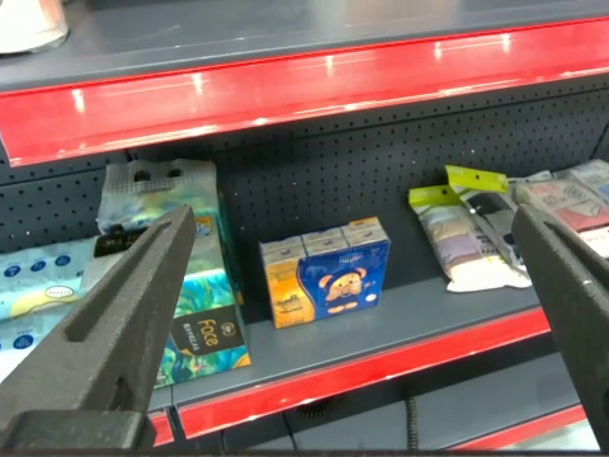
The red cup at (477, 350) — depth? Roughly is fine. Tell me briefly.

This image doesn't seem to have a red cup in it.

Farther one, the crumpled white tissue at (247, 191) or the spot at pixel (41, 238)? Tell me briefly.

I don't see the crumpled white tissue anywhere in the frame.

